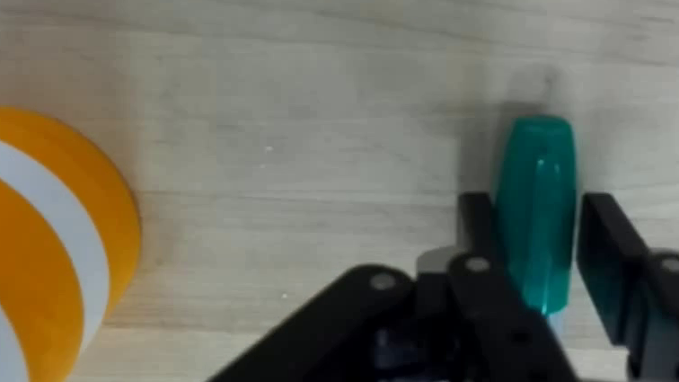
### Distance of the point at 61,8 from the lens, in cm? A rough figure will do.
~17cm.

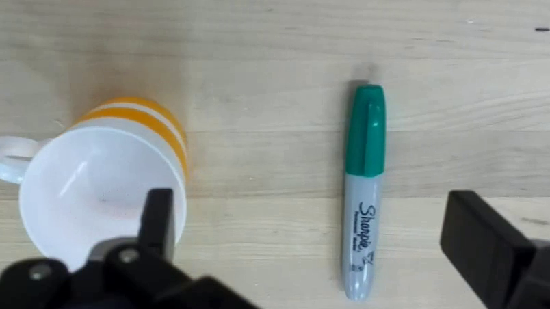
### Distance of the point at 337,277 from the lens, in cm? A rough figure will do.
~34cm.

